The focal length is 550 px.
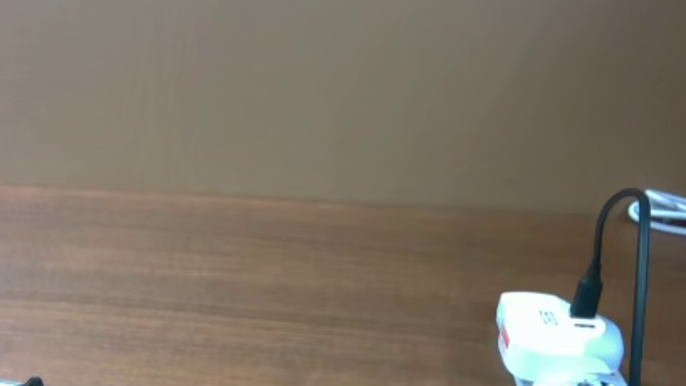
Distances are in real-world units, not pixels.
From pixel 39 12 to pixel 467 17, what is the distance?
45.2 centimetres

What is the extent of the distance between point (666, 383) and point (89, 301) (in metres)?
0.441

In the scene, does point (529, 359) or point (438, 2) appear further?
point (438, 2)

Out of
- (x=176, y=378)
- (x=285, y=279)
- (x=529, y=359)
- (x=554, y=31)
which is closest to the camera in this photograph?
(x=529, y=359)

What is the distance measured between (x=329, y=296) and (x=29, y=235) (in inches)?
12.58

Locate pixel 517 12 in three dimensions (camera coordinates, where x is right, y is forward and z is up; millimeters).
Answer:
(174, 562, 180)

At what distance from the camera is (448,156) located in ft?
2.043

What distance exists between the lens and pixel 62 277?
466 mm

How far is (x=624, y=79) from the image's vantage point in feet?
1.919

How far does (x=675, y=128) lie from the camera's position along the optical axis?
60.4cm

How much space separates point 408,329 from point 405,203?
0.792 feet

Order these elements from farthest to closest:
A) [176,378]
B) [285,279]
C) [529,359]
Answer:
[285,279], [176,378], [529,359]

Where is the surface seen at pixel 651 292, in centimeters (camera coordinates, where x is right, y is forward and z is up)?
(27.4, 49.4, -8.9)

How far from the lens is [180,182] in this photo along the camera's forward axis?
644mm

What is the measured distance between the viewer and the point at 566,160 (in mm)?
622

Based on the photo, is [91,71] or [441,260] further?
[91,71]

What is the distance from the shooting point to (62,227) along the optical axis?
1.815 feet

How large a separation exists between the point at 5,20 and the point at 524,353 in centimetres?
60.6

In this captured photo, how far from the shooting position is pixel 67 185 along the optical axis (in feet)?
2.132

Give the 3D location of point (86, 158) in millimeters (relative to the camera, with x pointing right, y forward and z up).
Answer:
(-308, 636, 41)

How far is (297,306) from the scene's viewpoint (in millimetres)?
447

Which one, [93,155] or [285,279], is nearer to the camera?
[285,279]

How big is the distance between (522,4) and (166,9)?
363mm
